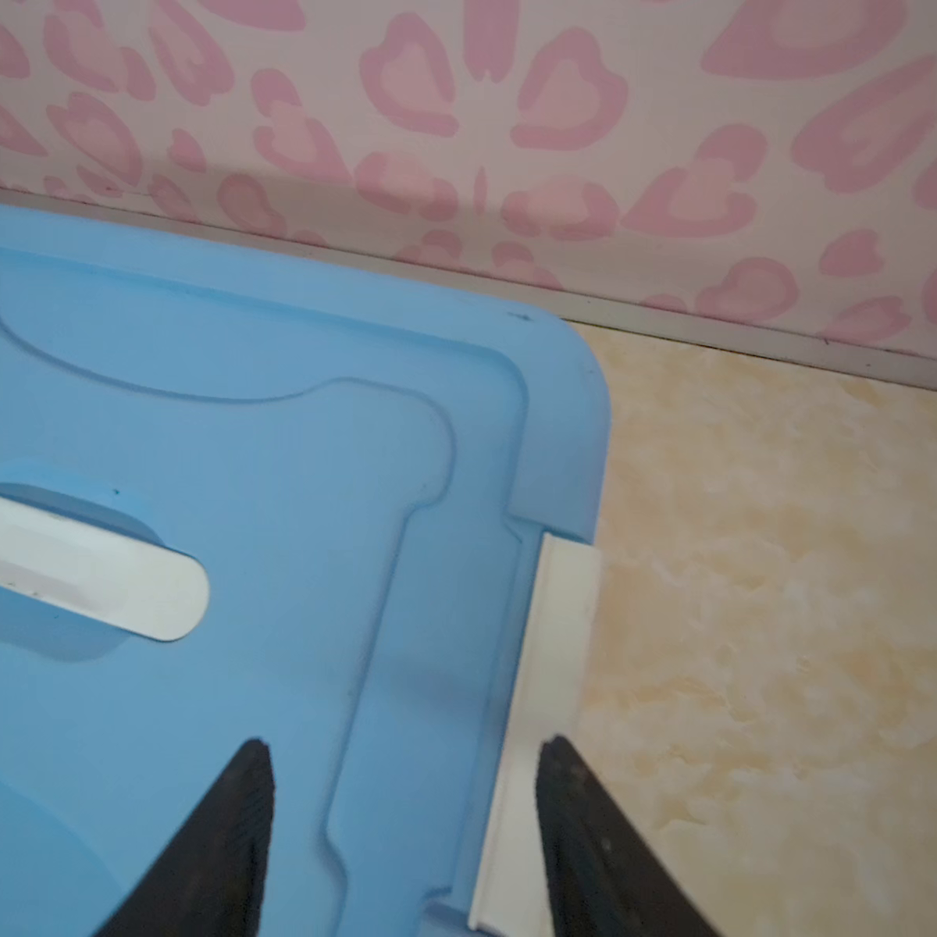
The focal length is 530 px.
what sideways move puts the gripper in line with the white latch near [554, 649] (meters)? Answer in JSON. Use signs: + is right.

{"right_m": 0.045}

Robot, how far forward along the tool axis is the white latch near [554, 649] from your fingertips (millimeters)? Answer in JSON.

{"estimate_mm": 47}

